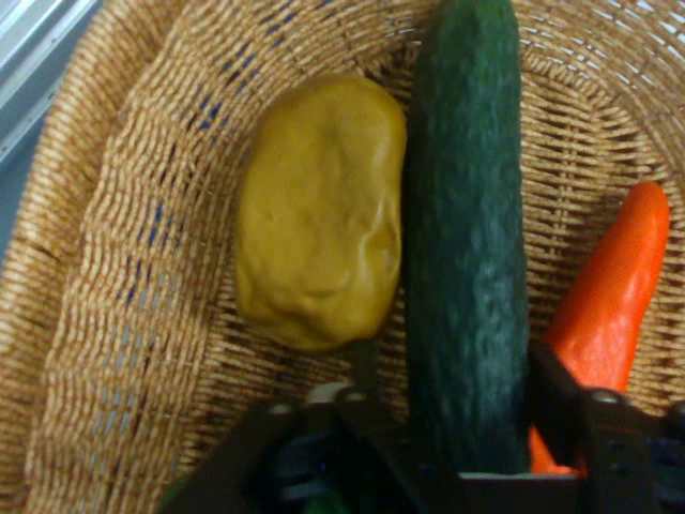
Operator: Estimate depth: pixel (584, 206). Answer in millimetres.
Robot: Somewhere near 248 millimetres.
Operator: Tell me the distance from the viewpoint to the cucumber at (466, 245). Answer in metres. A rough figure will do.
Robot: Approximately 0.19 metres.
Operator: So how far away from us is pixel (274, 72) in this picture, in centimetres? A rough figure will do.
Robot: Roughly 25 centimetres.
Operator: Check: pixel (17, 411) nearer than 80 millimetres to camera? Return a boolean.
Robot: false
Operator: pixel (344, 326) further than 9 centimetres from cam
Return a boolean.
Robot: true
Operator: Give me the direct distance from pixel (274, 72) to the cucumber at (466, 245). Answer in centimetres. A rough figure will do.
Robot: Around 11 centimetres, point to point.
